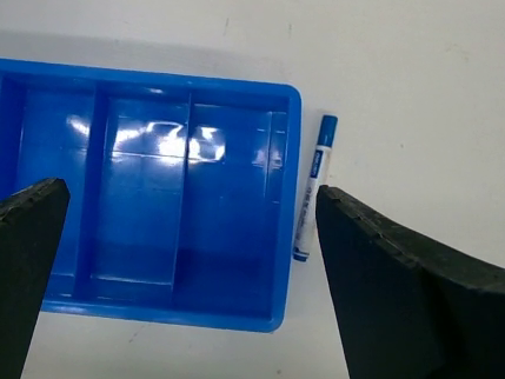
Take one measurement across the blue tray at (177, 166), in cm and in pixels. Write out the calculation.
Actual size: about 19.4 cm
Edge pixels: (65, 311), (89, 68)
Size in the image = sqrt((89 - 65)^2 + (311 - 68)^2) = 244 px
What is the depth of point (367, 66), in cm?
46.7
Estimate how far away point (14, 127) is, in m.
0.438
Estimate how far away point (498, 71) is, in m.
0.469
